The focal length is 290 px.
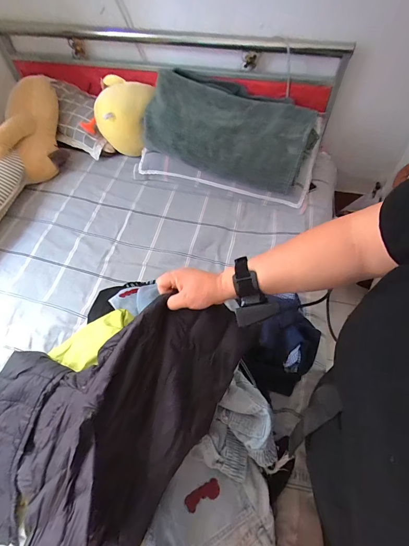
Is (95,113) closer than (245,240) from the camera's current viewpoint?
No

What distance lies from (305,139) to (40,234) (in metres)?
1.030

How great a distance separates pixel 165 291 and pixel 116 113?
96.6 cm

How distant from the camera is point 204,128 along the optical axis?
108.8cm

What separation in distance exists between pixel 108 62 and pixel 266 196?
0.900m

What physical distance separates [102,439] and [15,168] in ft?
3.537

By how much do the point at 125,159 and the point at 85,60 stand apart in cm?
46.8

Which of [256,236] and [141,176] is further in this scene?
[141,176]

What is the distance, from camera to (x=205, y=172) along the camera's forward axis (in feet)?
3.633

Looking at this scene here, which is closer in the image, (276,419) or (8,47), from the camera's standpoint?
(276,419)

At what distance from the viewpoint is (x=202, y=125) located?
1101mm

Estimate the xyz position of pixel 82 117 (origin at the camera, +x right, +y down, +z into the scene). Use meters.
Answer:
(-0.533, -0.681, 1.273)

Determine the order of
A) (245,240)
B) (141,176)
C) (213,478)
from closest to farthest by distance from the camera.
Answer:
(213,478) < (245,240) < (141,176)

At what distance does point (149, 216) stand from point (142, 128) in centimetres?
37.3

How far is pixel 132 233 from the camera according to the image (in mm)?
1088

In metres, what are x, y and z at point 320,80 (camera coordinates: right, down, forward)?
(0.474, -0.787, 1.188)

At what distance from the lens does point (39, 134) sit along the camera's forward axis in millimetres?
1170

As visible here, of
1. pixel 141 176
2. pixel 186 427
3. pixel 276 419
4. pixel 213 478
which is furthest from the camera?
pixel 141 176

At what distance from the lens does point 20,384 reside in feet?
1.862

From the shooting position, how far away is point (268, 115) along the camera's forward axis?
1086mm

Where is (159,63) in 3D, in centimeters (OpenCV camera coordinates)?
(-19.0, -88.0, 122.2)

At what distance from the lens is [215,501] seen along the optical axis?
0.493 meters

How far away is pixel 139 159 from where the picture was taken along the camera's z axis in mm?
1261
